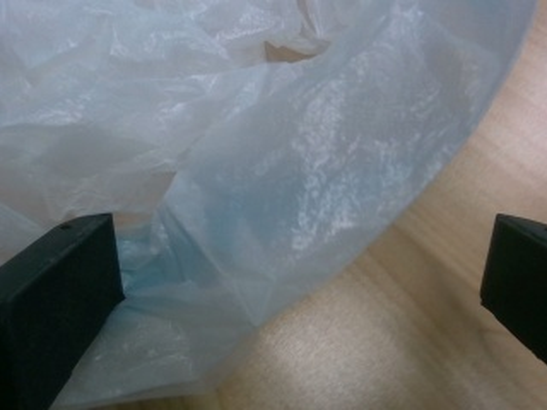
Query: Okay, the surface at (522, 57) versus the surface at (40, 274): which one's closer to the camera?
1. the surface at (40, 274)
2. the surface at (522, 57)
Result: 1.
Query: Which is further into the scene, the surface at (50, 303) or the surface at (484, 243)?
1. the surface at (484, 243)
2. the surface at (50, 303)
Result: 1.
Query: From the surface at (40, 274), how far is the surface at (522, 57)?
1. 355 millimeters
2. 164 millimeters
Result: 2.
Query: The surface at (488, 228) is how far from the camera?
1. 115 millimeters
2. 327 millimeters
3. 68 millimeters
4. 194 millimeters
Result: 1.
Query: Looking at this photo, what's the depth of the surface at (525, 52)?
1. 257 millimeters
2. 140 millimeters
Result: 2.
